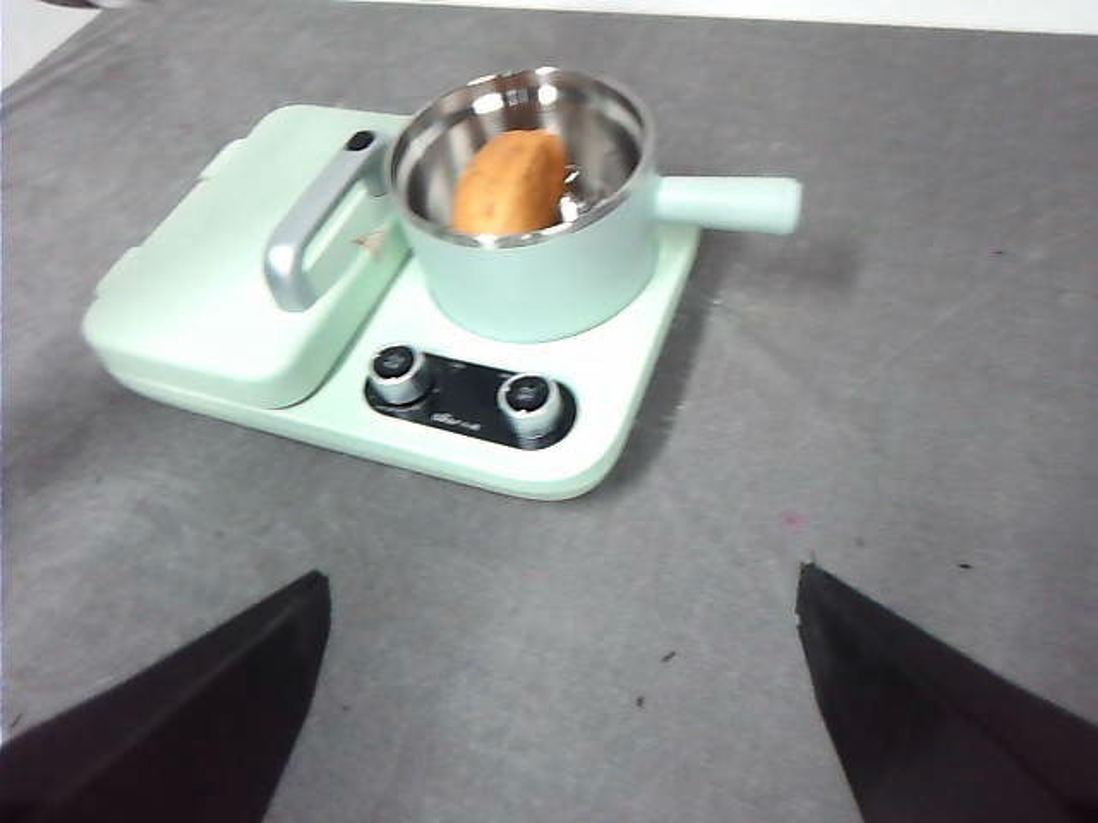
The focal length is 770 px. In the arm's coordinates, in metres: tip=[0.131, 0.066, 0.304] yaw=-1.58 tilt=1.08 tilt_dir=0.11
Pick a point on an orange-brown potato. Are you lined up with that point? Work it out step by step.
Orange-brown potato: at (508, 180)
Where the gripper would land, going straight down: below the image
Gap right in the image ≈ -0.059 m
Gap up in the image ≈ 0.319 m
Image right, in the arm's axes = (cos(yaw), sin(yaw)) = (cos(-1.58), sin(-1.58)) = (-0.009, -1.000)
Image up, in the arm's axes = (-sin(yaw), cos(yaw)) = (1.000, -0.009)
Move = gap right × image right + gap up × image up = -0.059 × (-0.009, -1.000) + 0.319 × (1.000, -0.009) = (0.320, 0.056) m
Goal = tip + move = (0.131, 0.066) + (0.320, 0.056) = (0.451, 0.122) m
Distance to move = √(0.320² + 0.056²) = 0.325 m
Lined up (within 0.02 m)? 0.325 ≥ 0.02, so no
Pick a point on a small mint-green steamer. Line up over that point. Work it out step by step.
Small mint-green steamer: at (530, 256)
Where the gripper would land, going straight down: below the image
Gap right in the image ≈ -0.048 m
Gap up in the image ≈ 0.270 m
Image right, in the arm's axes = (cos(yaw), sin(yaw)) = (cos(-1.58), sin(-1.58)) = (-0.009, -1.000)
Image up, in the arm's axes = (-sin(yaw), cos(yaw)) = (1.000, -0.009)
Move = gap right × image right + gap up × image up = -0.048 × (-0.009, -1.000) + 0.270 × (1.000, -0.009) = (0.270, 0.046) m
Goal = tip + move = (0.131, 0.066) + (0.270, 0.046) = (0.401, 0.112) m
Distance to move = √(0.270² + 0.046²) = 0.274 m
Lined up before the move (within 0.02 m)? 0.274 ≥ 0.02, so no
